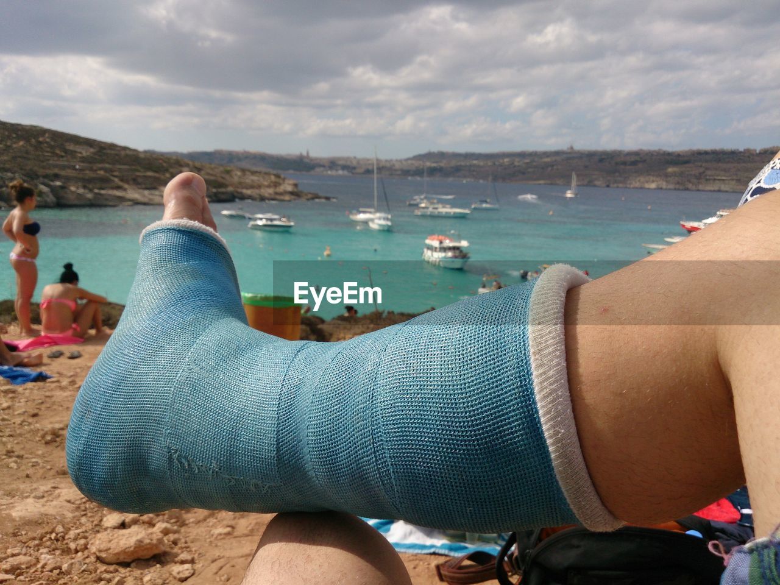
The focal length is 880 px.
Along the camera's viewing axis, the beach towel at (x=434, y=540) is five feet out.
